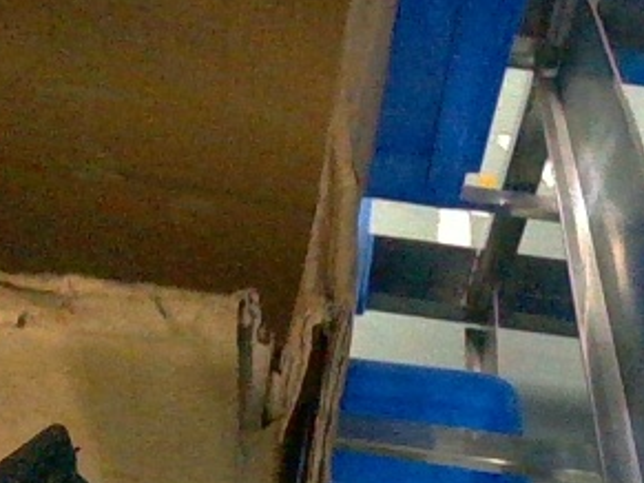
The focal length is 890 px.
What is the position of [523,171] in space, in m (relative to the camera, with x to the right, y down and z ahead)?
(0.201, -0.070, 0.891)

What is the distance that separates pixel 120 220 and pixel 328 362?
0.33 meters

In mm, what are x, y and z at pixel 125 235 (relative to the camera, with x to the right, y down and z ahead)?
(-104, -2, 478)

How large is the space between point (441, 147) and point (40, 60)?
9.00 inches

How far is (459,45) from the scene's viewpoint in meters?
0.49

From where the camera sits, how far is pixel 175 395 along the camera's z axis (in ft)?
0.54

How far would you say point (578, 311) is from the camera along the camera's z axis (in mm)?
552

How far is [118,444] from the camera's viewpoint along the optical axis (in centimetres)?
17.3

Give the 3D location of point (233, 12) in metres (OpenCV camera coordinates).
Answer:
(-0.044, -0.112, 0.442)

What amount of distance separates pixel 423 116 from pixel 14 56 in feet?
0.74

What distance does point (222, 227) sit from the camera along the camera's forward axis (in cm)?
48.5

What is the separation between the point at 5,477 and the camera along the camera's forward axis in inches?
3.48

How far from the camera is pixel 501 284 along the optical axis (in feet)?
3.65

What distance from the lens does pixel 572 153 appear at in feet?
2.34

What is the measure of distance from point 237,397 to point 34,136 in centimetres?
37.7

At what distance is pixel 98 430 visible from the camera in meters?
0.17

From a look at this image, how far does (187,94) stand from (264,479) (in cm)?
31.9

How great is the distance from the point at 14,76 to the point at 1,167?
5.7 centimetres
